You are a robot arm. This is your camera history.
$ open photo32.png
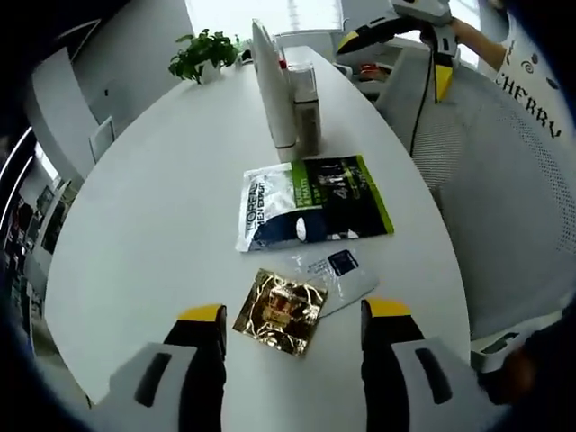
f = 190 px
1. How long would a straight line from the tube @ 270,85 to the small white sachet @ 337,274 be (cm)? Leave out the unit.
18.5
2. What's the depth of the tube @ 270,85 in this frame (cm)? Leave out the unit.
15.0
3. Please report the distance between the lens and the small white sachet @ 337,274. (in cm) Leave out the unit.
15.7
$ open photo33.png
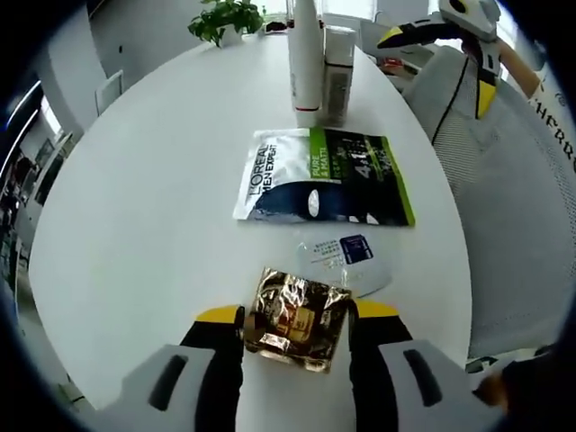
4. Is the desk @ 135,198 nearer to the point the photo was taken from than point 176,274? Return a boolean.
False
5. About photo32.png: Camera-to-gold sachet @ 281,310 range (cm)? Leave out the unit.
14.5
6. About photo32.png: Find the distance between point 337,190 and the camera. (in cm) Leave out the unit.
20.6
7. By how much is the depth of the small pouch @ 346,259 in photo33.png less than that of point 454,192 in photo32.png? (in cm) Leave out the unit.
4.6
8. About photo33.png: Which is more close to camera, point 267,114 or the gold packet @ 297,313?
gold packet @ 297,313
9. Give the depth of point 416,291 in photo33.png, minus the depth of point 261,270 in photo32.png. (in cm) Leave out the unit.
-5.0
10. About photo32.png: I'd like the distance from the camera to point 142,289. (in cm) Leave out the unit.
16.8
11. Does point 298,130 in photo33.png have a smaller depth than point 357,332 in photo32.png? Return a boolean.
False
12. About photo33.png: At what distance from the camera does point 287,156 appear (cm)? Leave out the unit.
18.1
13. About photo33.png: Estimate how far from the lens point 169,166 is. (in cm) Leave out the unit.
19.0
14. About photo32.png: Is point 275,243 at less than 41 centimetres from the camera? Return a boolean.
True
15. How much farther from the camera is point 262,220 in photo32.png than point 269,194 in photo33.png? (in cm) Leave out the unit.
3.7
